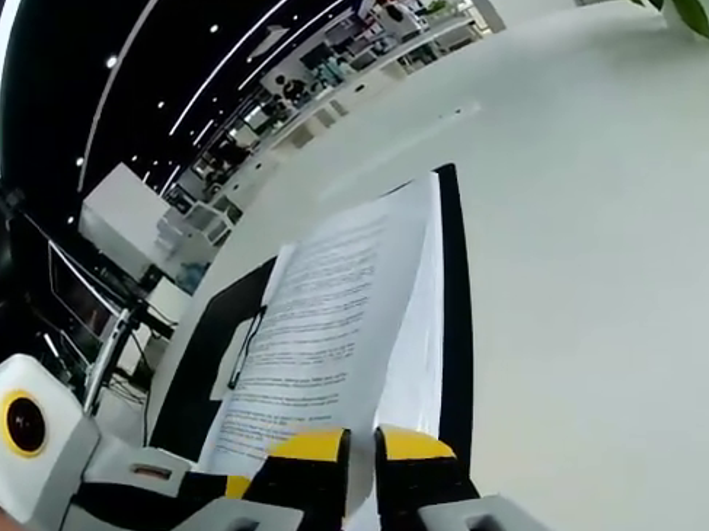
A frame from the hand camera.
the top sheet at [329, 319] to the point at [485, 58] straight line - 63.5 centimetres
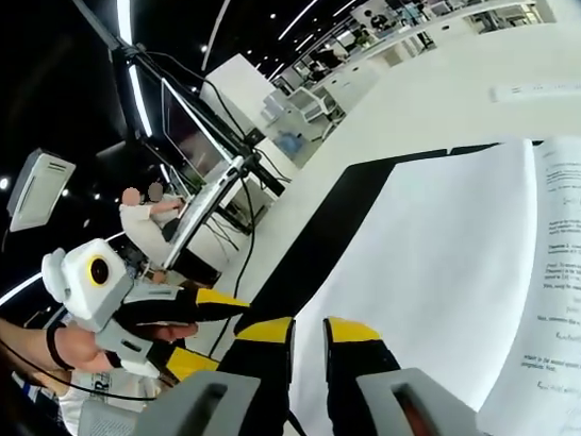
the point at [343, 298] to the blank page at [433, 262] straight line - 8.6 centimetres
